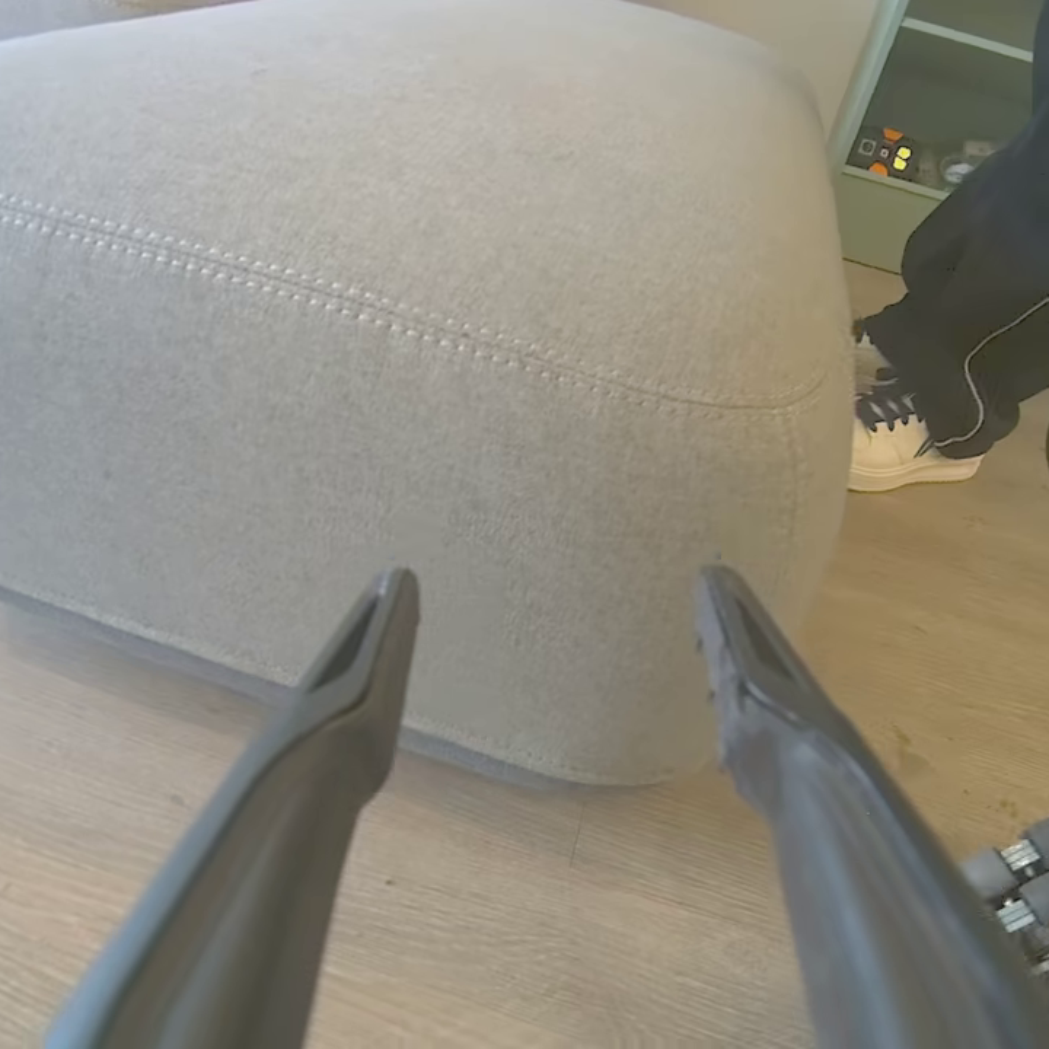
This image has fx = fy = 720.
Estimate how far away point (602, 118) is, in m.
0.40
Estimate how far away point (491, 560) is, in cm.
29.9
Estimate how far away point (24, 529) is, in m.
0.37
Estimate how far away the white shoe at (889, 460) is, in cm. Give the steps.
True span ≈ 11.4 cm
Endpoints: (860, 491), (924, 425)
Apparent span = √((924 − 860)² + (491 − 425)²) = 92 px
Depth = focal length × true span / apparent span = 720 × 11.4 / 92 = 89.2 cm
